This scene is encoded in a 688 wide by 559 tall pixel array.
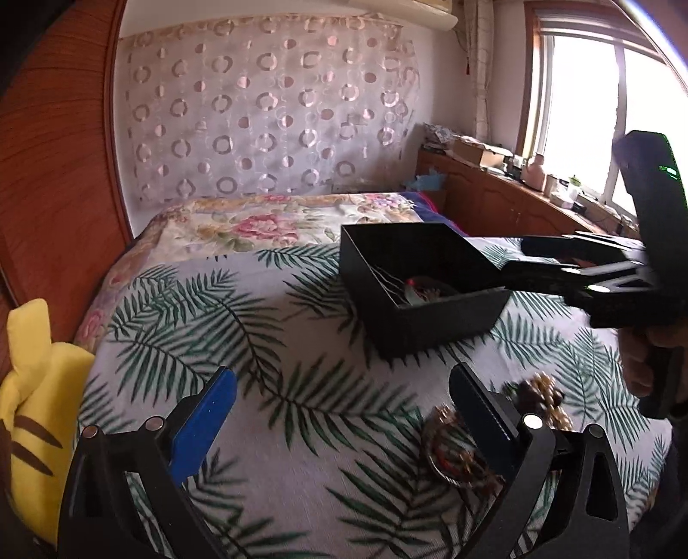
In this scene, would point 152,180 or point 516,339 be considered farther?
point 152,180

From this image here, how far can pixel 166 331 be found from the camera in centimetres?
20.4

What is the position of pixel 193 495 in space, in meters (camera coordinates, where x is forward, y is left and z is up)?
(0.104, 0.090, -0.122)

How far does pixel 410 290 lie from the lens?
23.8 cm

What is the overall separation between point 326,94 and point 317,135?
0.339m

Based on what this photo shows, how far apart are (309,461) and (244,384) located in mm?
74

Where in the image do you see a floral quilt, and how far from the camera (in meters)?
[275,227], 1.025 meters

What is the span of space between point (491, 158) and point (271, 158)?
1572 mm

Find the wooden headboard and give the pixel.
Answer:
(52, 172)

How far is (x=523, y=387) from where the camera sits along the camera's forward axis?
0.482 ft

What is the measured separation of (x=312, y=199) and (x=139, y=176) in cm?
145.7

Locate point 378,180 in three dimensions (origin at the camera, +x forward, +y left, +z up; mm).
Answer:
(2060, -287, 938)

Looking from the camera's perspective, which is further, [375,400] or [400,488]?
[375,400]

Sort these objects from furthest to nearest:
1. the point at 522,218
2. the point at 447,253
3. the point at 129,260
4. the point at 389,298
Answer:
the point at 522,218, the point at 129,260, the point at 447,253, the point at 389,298

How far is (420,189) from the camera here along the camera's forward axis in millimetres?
1735

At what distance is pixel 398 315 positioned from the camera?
0.169 meters

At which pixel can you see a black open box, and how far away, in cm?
[424,316], 17.9 cm

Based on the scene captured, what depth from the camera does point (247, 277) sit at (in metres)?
0.277

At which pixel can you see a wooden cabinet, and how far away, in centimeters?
(508, 194), 127.4 centimeters

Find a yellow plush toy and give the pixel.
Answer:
(30, 413)

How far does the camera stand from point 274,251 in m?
0.322

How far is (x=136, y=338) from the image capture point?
7.52 inches
